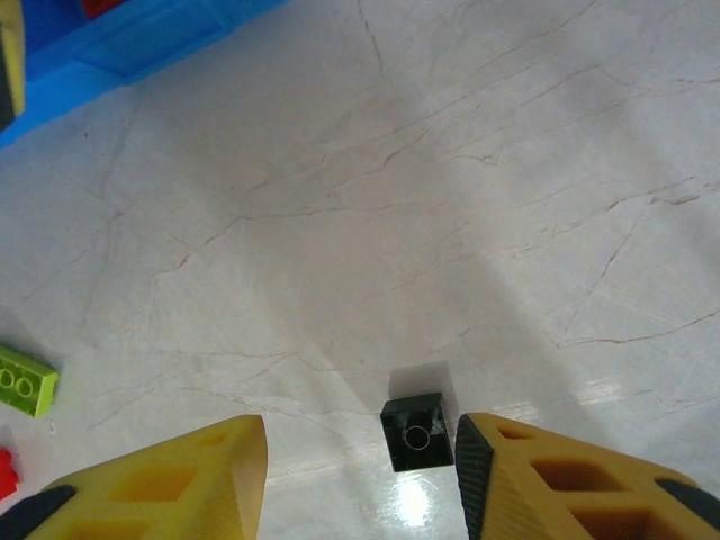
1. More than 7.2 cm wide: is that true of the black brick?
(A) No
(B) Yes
(A) No
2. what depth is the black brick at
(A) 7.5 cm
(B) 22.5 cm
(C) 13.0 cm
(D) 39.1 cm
(B) 22.5 cm
